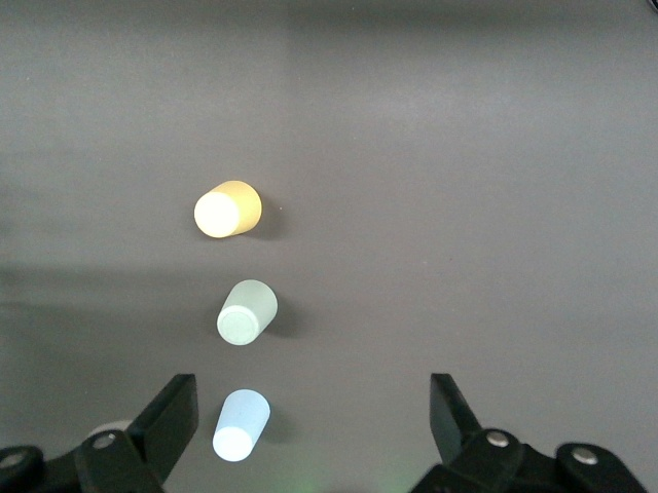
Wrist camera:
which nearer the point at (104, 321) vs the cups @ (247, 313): cups @ (247, 313)
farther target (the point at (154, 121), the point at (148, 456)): point at (154, 121)
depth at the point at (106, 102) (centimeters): 54.1
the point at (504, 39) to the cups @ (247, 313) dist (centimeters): 48.5
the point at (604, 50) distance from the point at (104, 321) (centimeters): 80.3
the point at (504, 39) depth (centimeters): 50.8
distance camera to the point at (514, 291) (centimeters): 58.4
